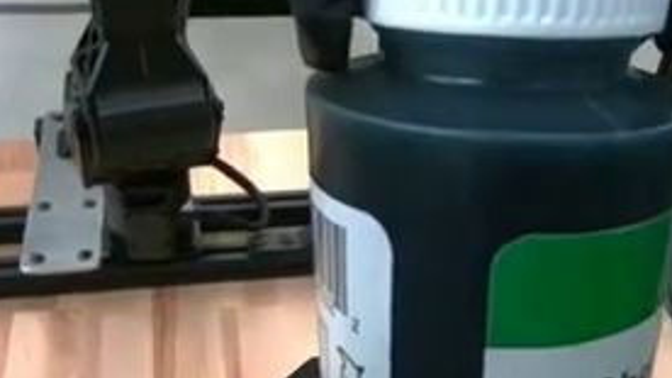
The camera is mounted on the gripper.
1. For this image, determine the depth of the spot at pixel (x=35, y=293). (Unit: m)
0.530
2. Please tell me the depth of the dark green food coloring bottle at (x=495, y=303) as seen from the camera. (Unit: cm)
6.2
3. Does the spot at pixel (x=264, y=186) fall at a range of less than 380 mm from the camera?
no
